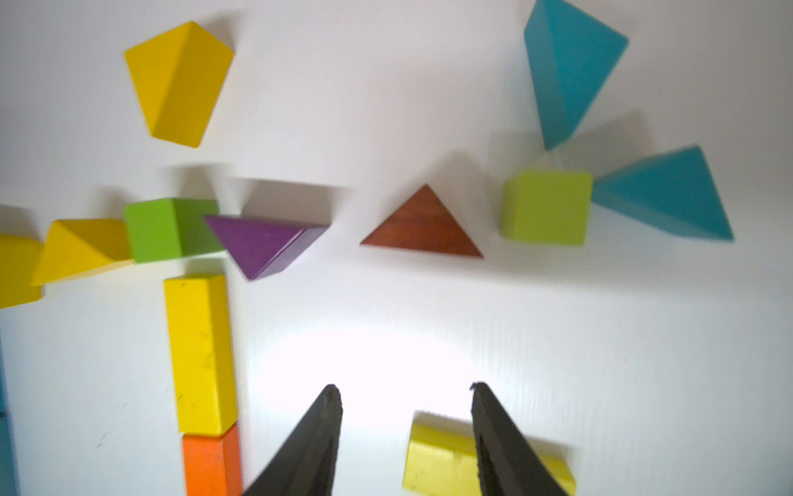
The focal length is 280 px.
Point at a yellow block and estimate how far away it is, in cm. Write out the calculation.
Position in the image: (196, 304)
Opposite edges: (194, 275), (209, 435)
Apparent span = √((209 - 194)² + (435 - 275)²) = 161 px
Actual span ≈ 9.5 cm
Distance from the camera = focal length × actual span / apparent span = 280 × 9.5 / 161 = 16.5 cm
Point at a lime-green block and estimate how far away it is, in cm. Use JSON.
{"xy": [546, 197], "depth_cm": 12.7}
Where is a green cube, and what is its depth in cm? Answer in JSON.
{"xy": [169, 231], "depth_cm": 14.9}
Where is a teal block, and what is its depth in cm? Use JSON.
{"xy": [662, 191], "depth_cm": 12.5}
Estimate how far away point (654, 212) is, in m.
0.13
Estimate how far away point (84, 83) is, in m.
0.18
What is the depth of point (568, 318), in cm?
15.8
